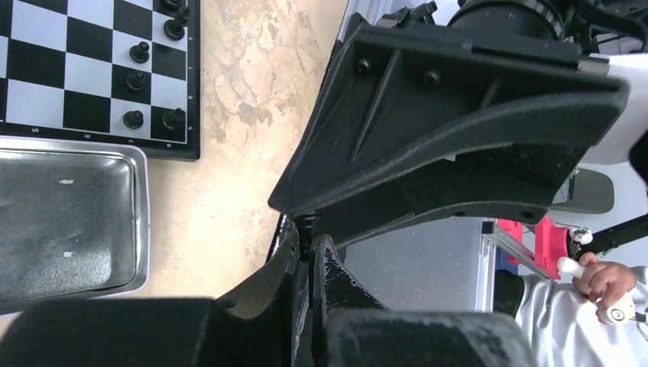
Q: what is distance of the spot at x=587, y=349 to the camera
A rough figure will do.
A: 88 cm
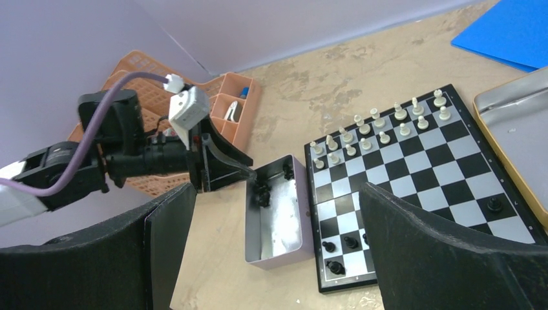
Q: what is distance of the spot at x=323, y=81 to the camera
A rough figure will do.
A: 68 cm
